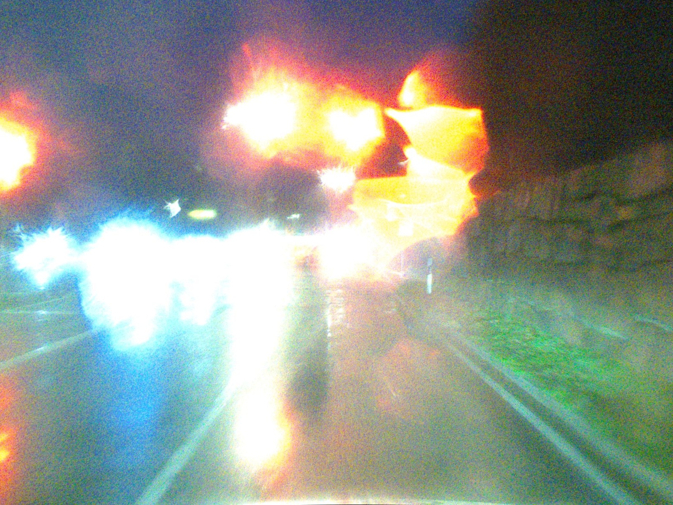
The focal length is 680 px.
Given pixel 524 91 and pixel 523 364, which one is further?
pixel 524 91

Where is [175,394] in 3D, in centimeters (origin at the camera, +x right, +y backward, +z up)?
(-161, -687, -136)

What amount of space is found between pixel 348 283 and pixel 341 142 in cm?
567

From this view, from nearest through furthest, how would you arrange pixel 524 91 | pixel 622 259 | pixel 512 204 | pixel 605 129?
1. pixel 622 259
2. pixel 512 204
3. pixel 524 91
4. pixel 605 129

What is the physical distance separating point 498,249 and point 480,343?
3.90m

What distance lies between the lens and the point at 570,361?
798 centimetres

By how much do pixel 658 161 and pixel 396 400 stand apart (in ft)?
12.1

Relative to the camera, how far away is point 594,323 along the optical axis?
28.2 feet

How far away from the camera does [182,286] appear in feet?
124

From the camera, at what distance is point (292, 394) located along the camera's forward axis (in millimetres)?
7052

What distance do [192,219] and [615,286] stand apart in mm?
32049

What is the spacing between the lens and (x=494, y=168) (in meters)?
32.6

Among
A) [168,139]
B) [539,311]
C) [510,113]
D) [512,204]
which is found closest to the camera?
[539,311]

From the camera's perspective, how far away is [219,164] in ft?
125

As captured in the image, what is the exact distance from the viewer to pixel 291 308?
16.2 meters

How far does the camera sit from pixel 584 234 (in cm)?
908

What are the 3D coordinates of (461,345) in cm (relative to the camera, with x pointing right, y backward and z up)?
(201, -1091, -143)

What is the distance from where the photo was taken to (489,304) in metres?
14.0

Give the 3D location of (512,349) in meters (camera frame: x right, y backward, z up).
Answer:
(2.39, -9.18, -1.25)

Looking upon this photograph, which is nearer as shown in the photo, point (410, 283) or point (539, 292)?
point (539, 292)

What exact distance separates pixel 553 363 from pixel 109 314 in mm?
9265

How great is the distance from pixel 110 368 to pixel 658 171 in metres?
6.53

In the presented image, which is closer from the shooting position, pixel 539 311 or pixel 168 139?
pixel 539 311
